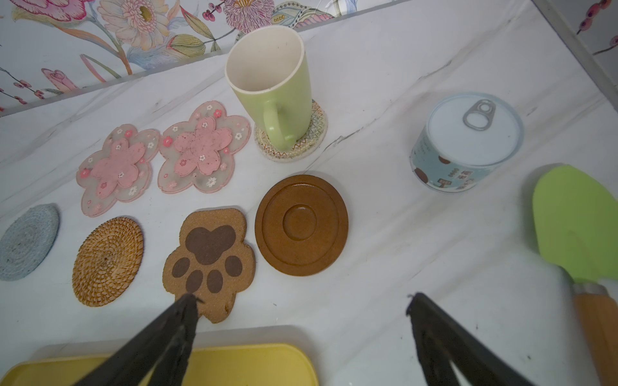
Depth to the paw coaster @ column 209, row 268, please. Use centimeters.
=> 25.5 cm.
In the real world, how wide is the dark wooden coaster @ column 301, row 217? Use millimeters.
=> 107 mm.
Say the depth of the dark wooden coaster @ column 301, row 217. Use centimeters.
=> 25.3 cm.
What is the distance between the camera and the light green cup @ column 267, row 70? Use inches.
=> 9.8 in.
